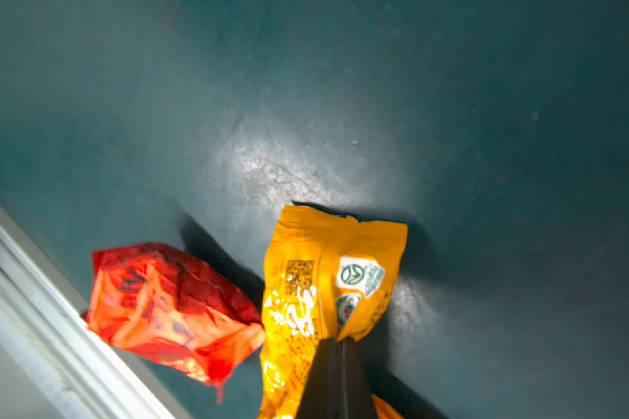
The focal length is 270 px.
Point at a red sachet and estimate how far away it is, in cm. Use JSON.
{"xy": [168, 311], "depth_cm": 12.7}
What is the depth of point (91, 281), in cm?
19.6
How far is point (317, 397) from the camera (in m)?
0.067
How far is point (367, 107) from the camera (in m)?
0.108
